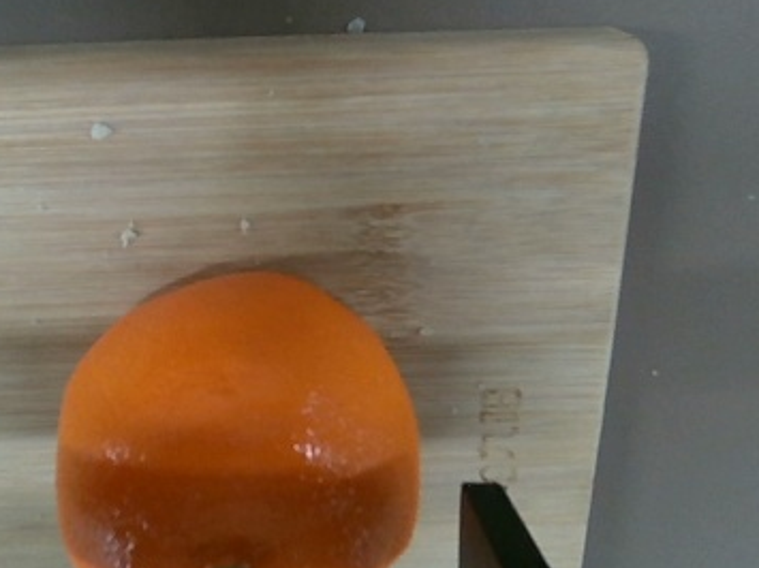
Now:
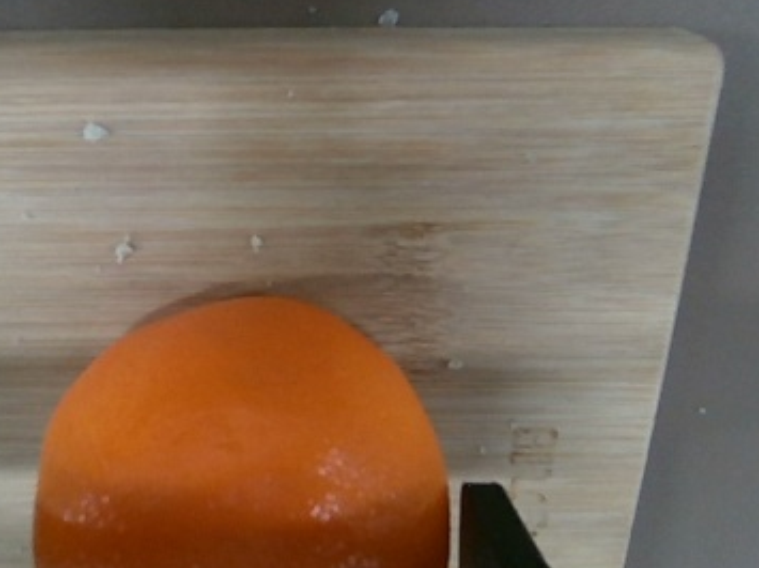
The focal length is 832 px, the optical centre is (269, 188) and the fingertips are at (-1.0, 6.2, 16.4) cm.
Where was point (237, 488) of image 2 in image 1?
[234, 434]
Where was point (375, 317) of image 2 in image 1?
[353, 290]
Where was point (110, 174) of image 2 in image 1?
[114, 168]
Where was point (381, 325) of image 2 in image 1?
[359, 297]
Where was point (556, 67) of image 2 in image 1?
[502, 63]
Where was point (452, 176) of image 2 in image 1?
[415, 161]
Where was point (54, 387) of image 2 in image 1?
[67, 363]
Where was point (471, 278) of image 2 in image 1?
[436, 253]
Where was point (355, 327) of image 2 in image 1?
[337, 300]
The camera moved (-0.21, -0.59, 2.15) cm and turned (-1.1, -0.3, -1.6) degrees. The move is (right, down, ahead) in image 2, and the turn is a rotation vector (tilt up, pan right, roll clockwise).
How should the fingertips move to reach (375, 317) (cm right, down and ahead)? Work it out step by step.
Match in image 1: (353, 290)
Lens distortion: small
Corrected for the turn = (353, 290) rotated by (1.1, 0.3, 1.6) degrees = (355, 276)
Shift in y = 276 - 317 = -41 px
Pixels from centre = 276 - 188 = 88 px
Depth = (focal length * move down - pixels from centre * move ahead) / shift = (832 * (-0.59) - 88 * 2.15) / (-41) = (-490.88 - 189.2) / (-41) = -680.08 / (-41) = 16.6 cm
Right of the camera = (x - centre x) * depth / focal length = (375 - 269) * 16.6 / 832 = 2.1 cm
Down from the camera = (y - centre y) * depth / focal length = (317 - 188) * 16.6 / 832 = 2.6 cm
Offset = (right, down, depth) - fingertips = (2.1, 2.6, 16.6) - (-1.0, 6.2, 16.4) = (3.1, -3.6, 0.2) cm
If I closed now, would that point be between the fingertips? no
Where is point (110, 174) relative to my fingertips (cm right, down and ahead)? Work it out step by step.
Match in image 1: (114, 168)
Lens distortion: small
Corrected for the turn = (114, 168) rotated by (1.1, 0.3, 1.6) degrees = (119, 148)
Shift in y = 148 - 174 = -26 px
Pixels from centre = 148 - 188 = -40 px
Depth = (focal length * move down - pixels from centre * move ahead) / shift = (832 * (-0.59) - (-40) * 2.15) / (-26) = (-490.88 - (-86)) / (-26) = -404.88 / (-26) = 15.6 cm
Right of the camera = (x - centre x) * depth / focal length = (110 - 269) * 15.6 / 832 = -3.0 cm
Down from the camera = (y - centre y) * depth / focal length = (174 - 188) * 15.6 / 832 = -0.3 cm
Offset = (right, down, depth) - fingertips = (-3.0, -0.3, 15.6) - (-1.0, 6.2, 16.4) = (-2.0, -6.5, -0.8) cm
If I closed now, would that point be between the fingertips? no
